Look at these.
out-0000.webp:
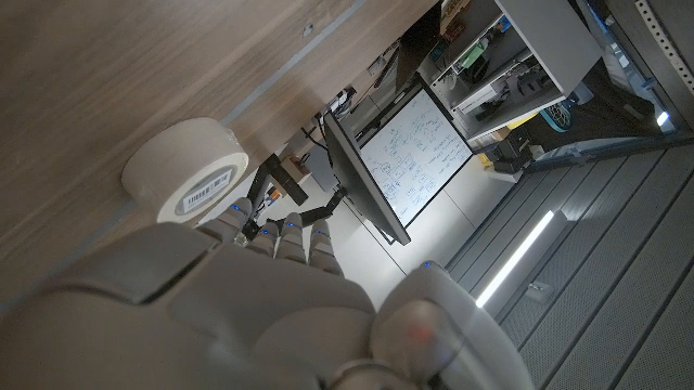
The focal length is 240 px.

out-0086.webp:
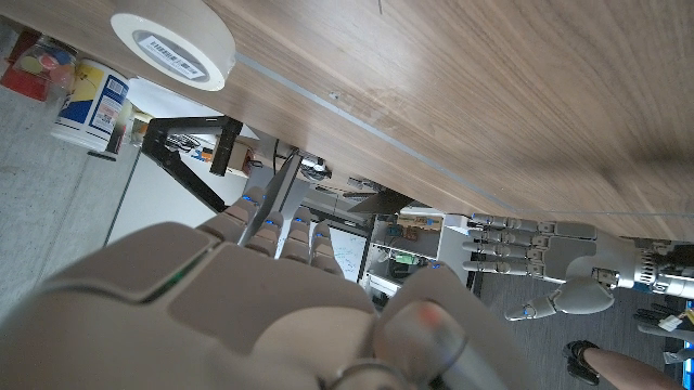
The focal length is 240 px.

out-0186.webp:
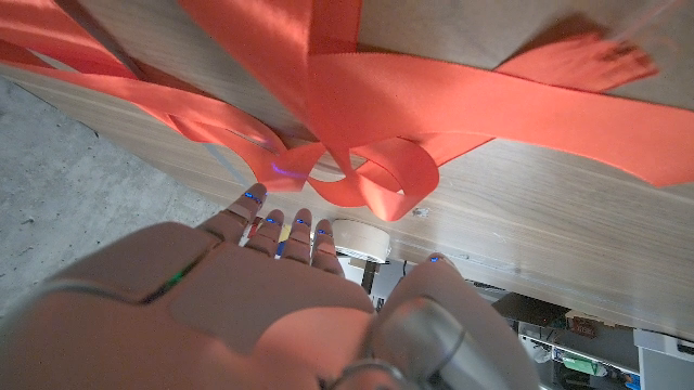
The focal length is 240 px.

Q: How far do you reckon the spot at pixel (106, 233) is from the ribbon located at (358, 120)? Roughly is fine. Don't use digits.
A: Twenty-one inches.
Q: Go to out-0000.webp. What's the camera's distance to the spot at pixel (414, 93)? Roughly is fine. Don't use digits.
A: Eighty-two inches.
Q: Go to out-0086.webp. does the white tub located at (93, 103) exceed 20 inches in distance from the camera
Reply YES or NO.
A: YES.
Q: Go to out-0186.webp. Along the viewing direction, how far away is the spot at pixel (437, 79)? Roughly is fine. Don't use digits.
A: Four inches.
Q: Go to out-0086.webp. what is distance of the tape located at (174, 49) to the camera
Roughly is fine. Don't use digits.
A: Eleven inches.
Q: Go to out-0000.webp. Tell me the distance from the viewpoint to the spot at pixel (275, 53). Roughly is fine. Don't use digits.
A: Ten inches.
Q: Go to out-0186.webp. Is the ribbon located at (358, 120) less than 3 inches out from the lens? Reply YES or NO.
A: NO.
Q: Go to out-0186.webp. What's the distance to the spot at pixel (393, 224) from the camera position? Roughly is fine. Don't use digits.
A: Fifteen inches.
